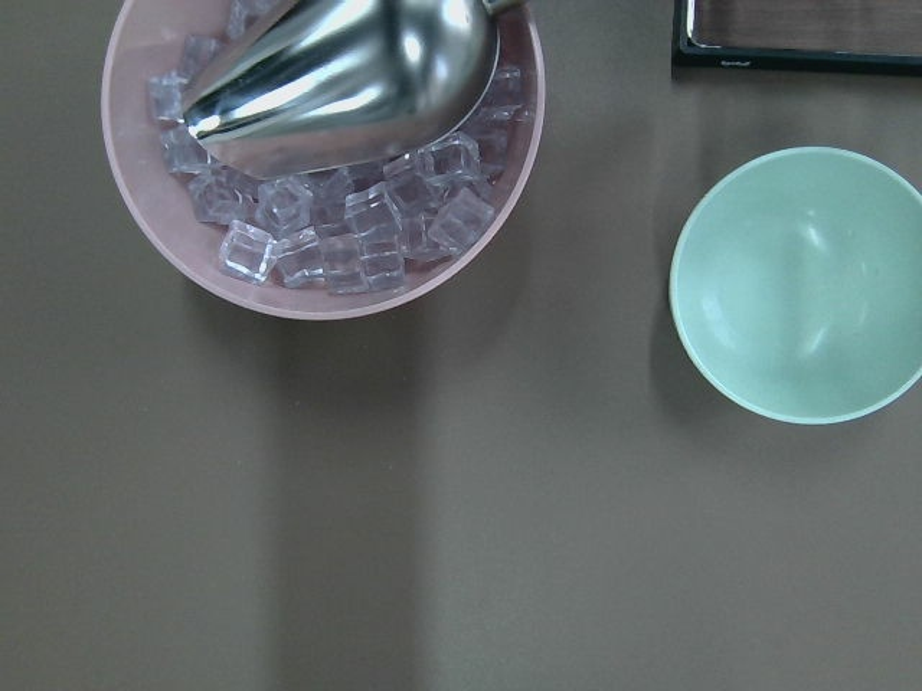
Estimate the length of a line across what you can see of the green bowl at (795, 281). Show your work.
True size: about 13.5 cm
Edge pixels: (795, 148), (795, 422)
Size in pixels = 422 - 148 = 274 px
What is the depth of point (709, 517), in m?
0.382
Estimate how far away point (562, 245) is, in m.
0.388
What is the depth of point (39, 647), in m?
0.401
